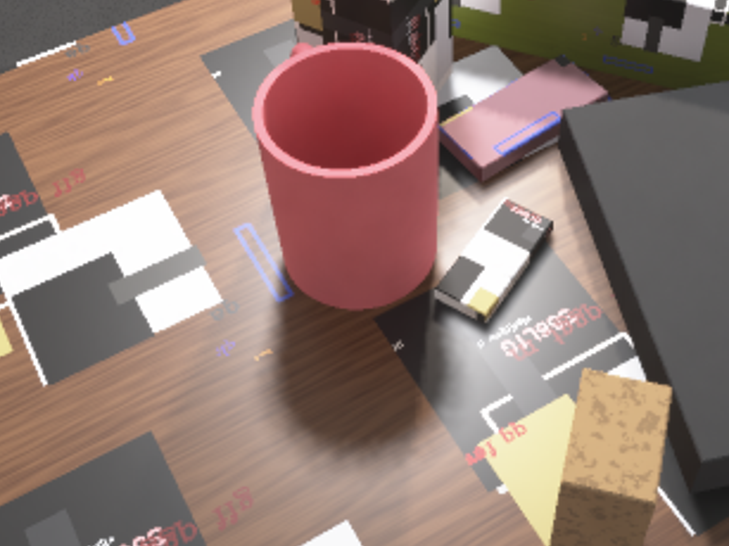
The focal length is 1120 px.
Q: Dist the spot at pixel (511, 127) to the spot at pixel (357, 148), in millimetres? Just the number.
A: 88
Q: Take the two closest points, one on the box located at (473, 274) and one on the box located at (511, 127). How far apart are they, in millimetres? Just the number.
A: 20
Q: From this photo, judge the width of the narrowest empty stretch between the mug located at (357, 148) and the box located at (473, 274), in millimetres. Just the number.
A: 10
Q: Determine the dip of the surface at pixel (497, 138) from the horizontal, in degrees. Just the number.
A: 1
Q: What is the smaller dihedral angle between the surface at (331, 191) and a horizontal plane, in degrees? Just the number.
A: 90
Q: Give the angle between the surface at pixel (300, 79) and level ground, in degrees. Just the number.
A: 89
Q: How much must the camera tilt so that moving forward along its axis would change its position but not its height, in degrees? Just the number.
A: 55
